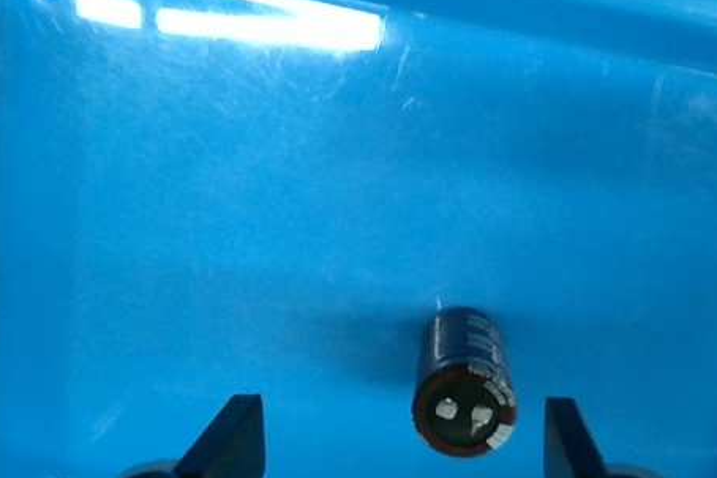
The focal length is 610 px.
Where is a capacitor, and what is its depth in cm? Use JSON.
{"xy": [465, 401], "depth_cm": 17.2}
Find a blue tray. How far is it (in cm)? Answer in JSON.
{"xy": [255, 125], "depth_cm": 20.4}
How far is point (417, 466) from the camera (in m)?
0.232
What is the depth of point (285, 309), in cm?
21.8
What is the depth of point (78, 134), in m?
0.205
